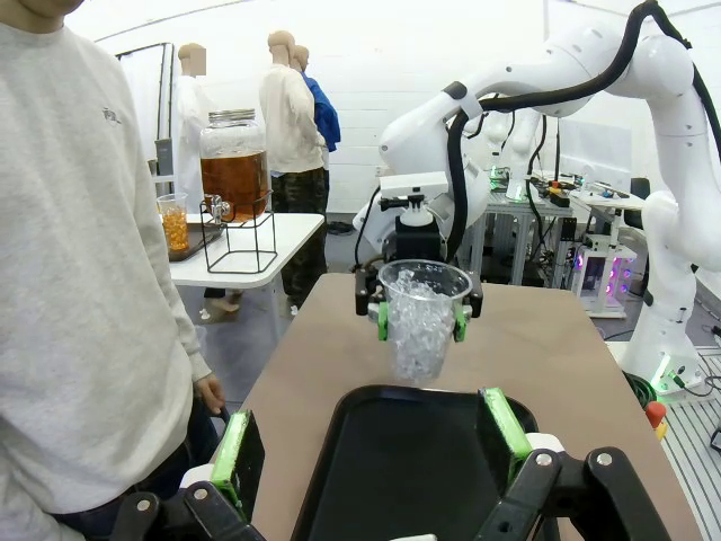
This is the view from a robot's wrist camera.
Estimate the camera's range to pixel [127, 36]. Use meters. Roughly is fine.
The camera sees pixel [127, 36] at a depth of 3.2 m.

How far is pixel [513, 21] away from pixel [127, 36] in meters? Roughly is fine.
Measured point to point, pixel [513, 21] and pixel [127, 36] are 4.0 m apart.

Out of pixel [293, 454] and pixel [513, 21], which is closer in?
Of pixel [293, 454] and pixel [513, 21], the shallower in depth is pixel [293, 454].

